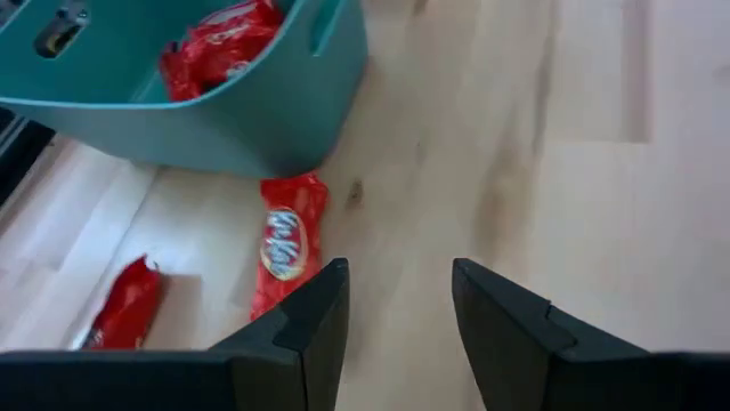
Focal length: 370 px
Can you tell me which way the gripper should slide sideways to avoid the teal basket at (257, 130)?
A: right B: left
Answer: A: right
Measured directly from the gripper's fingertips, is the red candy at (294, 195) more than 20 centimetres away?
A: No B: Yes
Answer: A: No
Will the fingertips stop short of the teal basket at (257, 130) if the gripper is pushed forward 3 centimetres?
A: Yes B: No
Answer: A: Yes
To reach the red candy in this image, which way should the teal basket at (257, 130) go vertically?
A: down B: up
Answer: A: down
